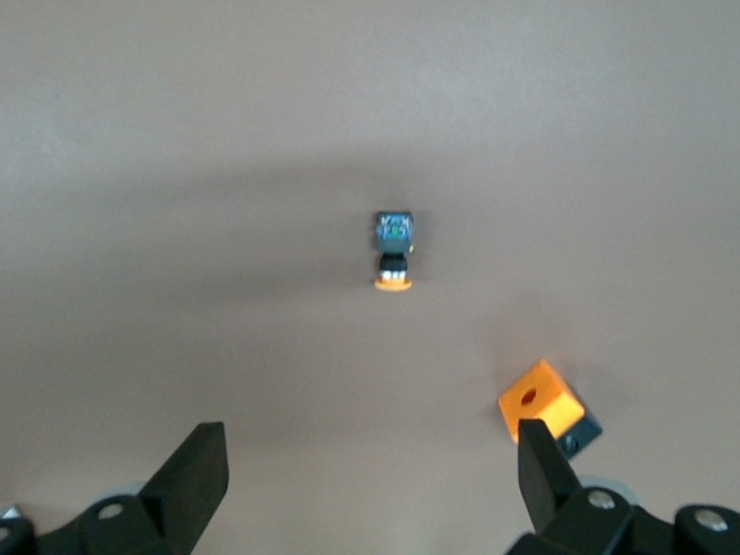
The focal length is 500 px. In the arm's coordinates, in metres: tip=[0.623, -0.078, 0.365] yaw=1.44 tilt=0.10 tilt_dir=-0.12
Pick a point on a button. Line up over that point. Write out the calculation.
Button: at (393, 249)
Where the gripper would land: (390, 234)
Offset right in the image ≈ 0.003 m
Offset up in the image ≈ -0.016 m
Image right, in the arm's axes = (cos(yaw), sin(yaw)) = (cos(1.44), sin(1.44)) = (0.130, 0.991)
Image up, in the arm's axes = (-sin(yaw), cos(yaw)) = (-0.991, 0.130)
Move = offset right * image right + offset up * image up = 0.003 * (0.130, 0.991) + (-0.016) * (-0.991, 0.130) = (0.016, 0.001) m
Goal = tip + move = (0.623, -0.078) + (0.016, 0.001) = (0.639, -0.077) m
Length of the move = sqrt(0.016^2 + 0.001^2) = 0.016 m
Already lined up (within 0.02 m)? 0.016 < 0.02, so yes
